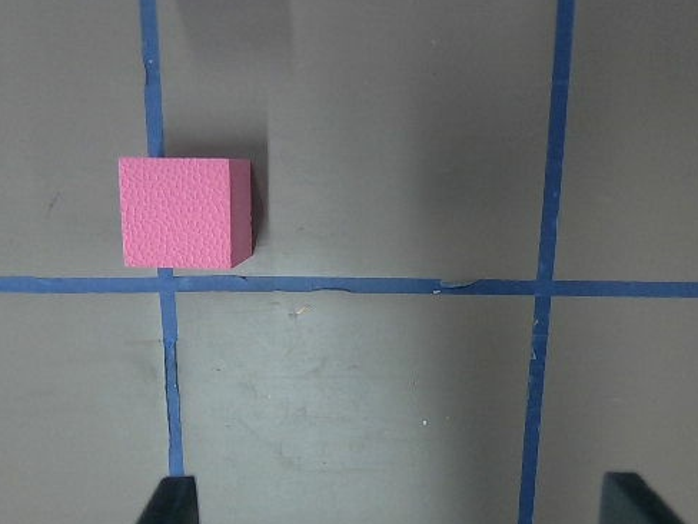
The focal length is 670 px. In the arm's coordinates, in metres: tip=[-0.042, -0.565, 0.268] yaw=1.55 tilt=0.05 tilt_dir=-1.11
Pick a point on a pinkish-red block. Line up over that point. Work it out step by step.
Pinkish-red block: at (185, 206)
Spot straight below the gripper: (396, 287)
Offset right in the picture ≈ -0.112 m
Offset up in the picture ≈ 0.055 m
Picture right, in the arm's axes = (cos(yaw), sin(yaw)) = (cos(1.55), sin(1.55)) = (0.021, 1.000)
Picture up, in the arm's axes = (-sin(yaw), cos(yaw)) = (-1.000, 0.021)
Move = offset right × picture right + offset up × picture up = -0.112 × (0.021, 1.000) + 0.055 × (-1.000, 0.021) = (-0.057, -0.111) m
Target = tip + move = (-0.042, -0.565) + (-0.057, -0.111) = (-0.099, -0.676) m
Length of the move = √((-0.057)² + (-0.111)²) = 0.125 m
Already lined up (within 0.02 m)? 0.125 ≥ 0.02, so no
